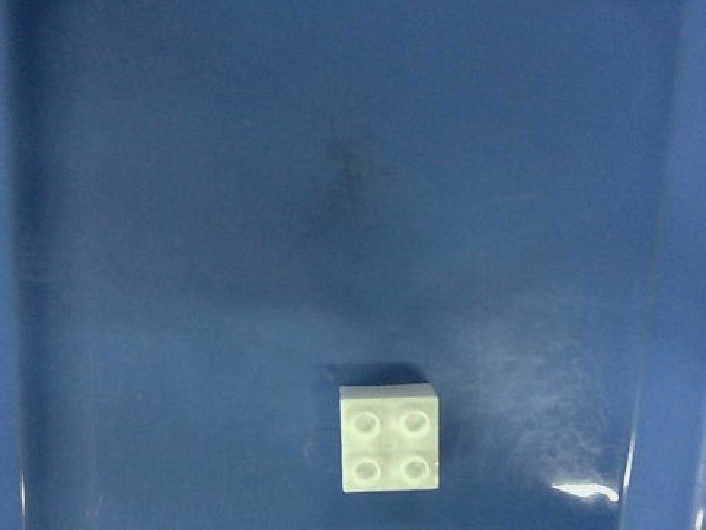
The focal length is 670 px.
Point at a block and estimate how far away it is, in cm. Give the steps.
Location: (387, 421)
Opposite edges: (388, 386), (391, 490)
Size in the image = sqrt((391 - 388)**2 + (490 - 386)**2) = 104 px
Real size ~ 3.5 cm
Distance from the camera = focal length * real size / size in the image = 670 * 3.5 / 104 = 22.5 cm
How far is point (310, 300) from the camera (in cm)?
23.9
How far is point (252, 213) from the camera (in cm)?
23.3
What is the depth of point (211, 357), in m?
0.24
